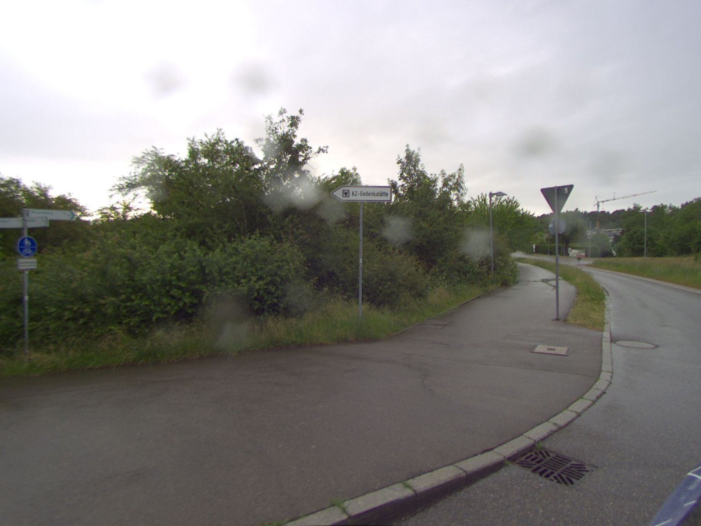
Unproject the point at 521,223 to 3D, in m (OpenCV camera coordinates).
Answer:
(16.00, -3.52, 40.58)

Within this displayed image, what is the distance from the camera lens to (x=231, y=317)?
9490 mm

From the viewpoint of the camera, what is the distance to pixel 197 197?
43.6ft

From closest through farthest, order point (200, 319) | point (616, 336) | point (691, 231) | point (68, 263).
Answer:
point (616, 336)
point (200, 319)
point (68, 263)
point (691, 231)

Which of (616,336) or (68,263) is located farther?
(68,263)

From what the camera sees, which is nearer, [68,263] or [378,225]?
[68,263]

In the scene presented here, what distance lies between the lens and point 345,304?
10654mm

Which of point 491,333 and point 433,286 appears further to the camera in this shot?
point 433,286

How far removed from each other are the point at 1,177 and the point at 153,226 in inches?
206

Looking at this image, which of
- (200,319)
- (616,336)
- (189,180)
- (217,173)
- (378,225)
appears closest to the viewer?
(616,336)

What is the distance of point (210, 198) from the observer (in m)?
12.2

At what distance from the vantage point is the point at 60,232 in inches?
656

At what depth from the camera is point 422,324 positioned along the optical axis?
11128 mm

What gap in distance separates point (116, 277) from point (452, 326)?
773 cm

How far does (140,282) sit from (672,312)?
14149 mm

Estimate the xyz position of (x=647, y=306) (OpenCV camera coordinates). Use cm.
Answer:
(993, 139, 1452)

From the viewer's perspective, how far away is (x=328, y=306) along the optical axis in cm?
1032

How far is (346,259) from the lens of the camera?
1412 centimetres

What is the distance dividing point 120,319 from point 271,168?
657 cm

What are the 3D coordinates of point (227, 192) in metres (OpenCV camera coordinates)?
(-3.51, -1.93, 12.38)

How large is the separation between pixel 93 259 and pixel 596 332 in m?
10.5

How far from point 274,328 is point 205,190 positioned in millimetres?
5633

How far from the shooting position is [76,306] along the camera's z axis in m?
9.13
